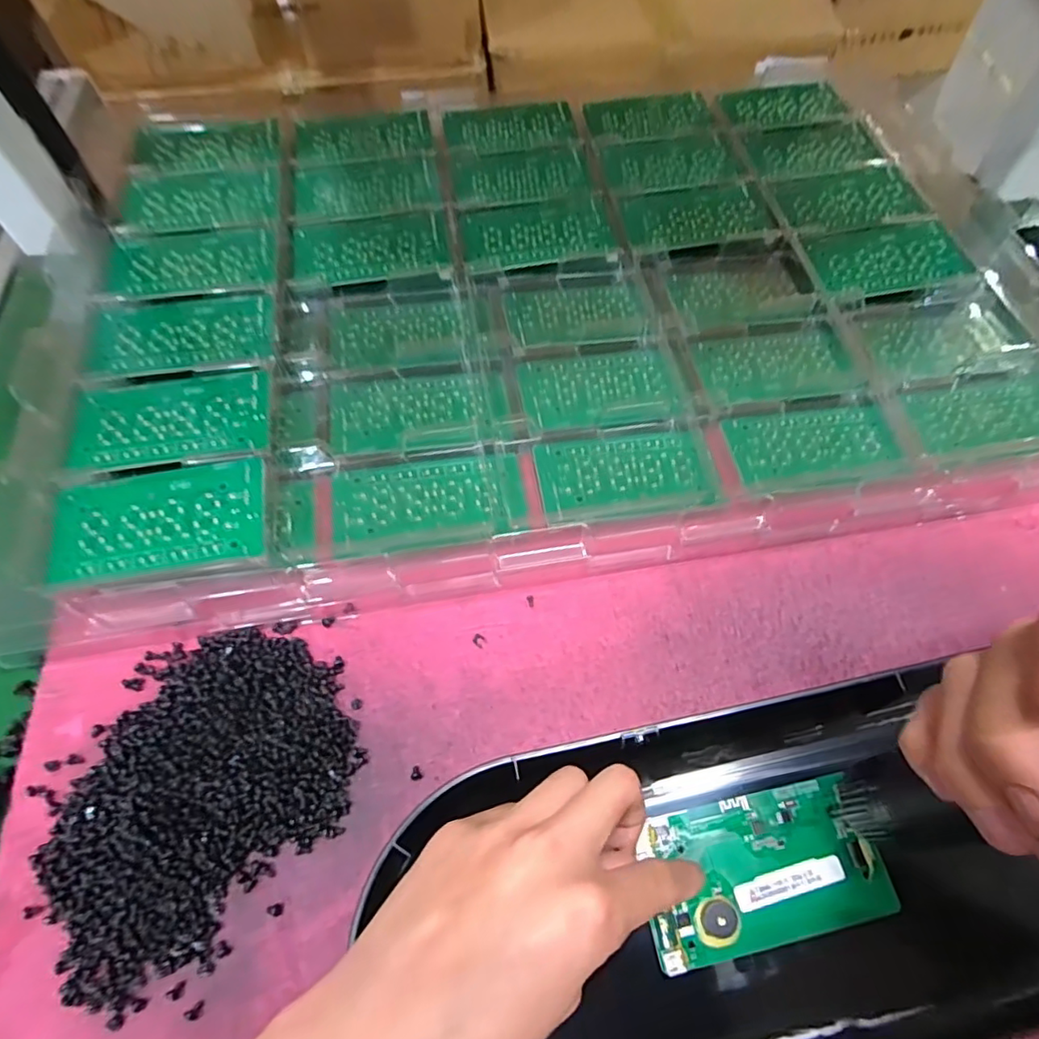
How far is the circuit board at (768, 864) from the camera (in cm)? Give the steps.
Edges: (650, 928), (885, 864)
Real size ≈ 10.7 cm
Apparent size = √((885 − 650)² + (928 − 864)²) = 244 px
Focal length ≈ 580 px
Distance = focal length × real size ÷ apparent size = 580 × 10.7 ÷ 244 = 25.4 cm
